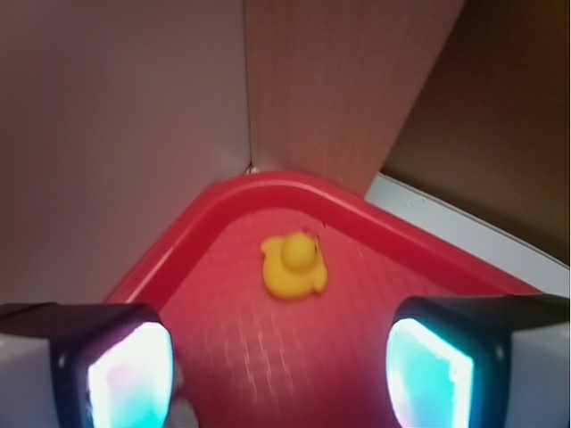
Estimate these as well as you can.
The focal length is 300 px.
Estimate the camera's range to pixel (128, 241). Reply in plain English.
The depth is 13.7 centimetres.
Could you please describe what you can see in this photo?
A small yellow toy duck sits near a rounded corner of a red tray. Two gripper fingers with brightly glowing, bluish-white pads come in from the lower left and lower right. Behind the tray are a plain grey surface on the left, a light wooden panel and a darker brown area on the right.
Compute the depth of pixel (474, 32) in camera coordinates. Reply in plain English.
Close to 12.3 centimetres.
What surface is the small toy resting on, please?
It is resting on the smooth red bottom of a tray with a raised rim.
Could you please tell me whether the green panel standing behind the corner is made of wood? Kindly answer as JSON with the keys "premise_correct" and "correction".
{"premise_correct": false, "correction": "The panel behind the corner isn't green; it is a light pinkish-brown and looks like wood."}
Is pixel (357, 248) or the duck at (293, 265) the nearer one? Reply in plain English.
The duck at (293, 265) is nearer.
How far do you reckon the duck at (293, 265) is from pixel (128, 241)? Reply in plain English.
Looks like 7.9 centimetres.
